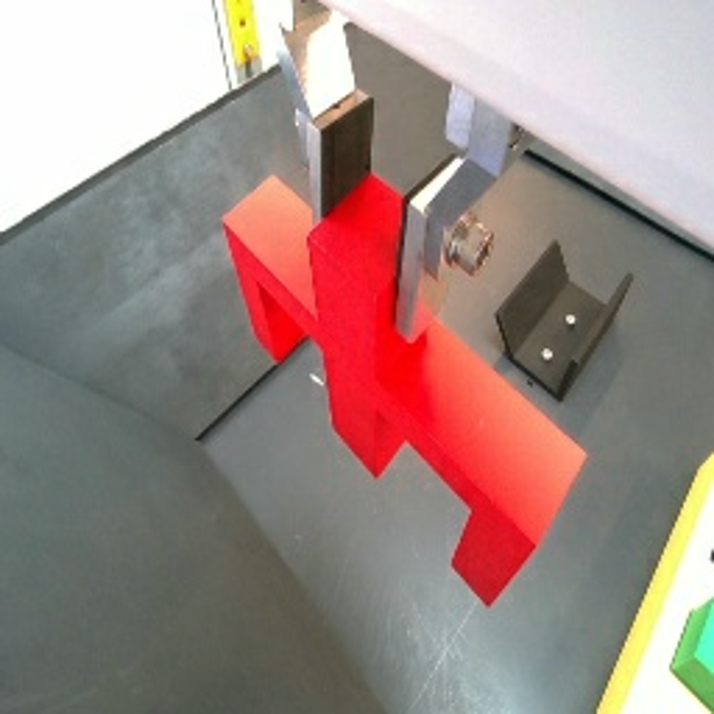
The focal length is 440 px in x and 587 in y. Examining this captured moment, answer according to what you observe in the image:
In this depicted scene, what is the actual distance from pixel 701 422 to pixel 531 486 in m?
0.39

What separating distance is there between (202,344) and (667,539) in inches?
17.27

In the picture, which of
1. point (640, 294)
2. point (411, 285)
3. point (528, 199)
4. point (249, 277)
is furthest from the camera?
point (528, 199)

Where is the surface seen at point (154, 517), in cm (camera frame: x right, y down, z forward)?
(-14.2, 8.6, 31.7)

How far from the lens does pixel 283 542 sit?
382mm

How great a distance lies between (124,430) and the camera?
1.216 ft

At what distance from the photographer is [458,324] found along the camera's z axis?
491 mm

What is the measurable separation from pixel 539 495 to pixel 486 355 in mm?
335

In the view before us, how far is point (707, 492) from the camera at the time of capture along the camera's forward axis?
1.096ft

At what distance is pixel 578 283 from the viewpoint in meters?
0.51

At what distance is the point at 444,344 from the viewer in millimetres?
172

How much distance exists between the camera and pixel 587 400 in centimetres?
43.5

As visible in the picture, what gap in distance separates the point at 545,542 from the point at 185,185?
0.42 m

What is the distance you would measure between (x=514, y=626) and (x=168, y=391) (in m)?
0.34

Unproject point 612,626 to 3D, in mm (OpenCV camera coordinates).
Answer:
(205, 155, 336)

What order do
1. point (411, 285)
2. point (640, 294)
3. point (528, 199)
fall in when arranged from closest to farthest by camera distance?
1. point (411, 285)
2. point (640, 294)
3. point (528, 199)

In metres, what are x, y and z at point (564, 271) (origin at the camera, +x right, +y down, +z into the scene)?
(0.249, -0.076, 0.500)

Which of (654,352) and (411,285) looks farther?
(654,352)

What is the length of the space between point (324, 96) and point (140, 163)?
343mm

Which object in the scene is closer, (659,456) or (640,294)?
(659,456)

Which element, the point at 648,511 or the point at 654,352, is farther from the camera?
the point at 654,352

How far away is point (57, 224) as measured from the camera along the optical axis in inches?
14.97

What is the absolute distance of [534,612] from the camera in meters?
0.34
